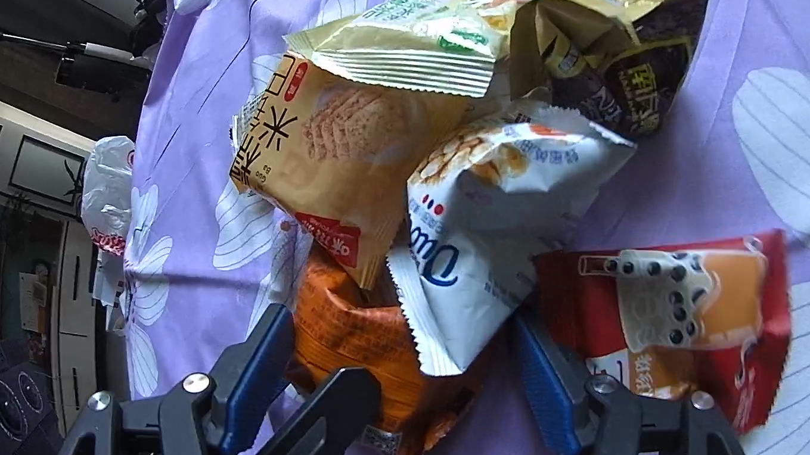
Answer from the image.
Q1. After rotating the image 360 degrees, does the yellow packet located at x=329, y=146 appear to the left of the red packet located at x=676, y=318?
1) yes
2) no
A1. 1)

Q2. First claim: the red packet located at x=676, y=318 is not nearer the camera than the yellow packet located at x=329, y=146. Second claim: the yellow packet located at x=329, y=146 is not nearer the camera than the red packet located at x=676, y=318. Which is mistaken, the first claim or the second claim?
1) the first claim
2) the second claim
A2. 1)

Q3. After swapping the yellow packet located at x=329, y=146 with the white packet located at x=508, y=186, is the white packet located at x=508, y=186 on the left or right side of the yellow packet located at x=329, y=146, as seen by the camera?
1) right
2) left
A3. 2)

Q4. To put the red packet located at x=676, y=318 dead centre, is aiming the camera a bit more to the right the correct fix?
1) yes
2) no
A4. 1)

